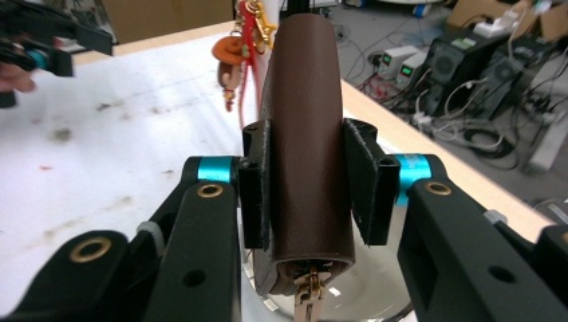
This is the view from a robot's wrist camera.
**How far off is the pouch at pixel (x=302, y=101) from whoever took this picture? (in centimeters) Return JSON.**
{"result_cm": 11.3}

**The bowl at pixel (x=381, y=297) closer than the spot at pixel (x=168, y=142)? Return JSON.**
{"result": true}

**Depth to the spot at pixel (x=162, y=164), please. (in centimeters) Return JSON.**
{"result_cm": 33.0}

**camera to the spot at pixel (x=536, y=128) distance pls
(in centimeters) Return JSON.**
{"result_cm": 143.0}

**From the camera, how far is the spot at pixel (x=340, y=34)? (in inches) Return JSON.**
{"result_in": 87.7}

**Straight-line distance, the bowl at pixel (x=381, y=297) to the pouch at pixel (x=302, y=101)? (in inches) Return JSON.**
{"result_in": 7.6}

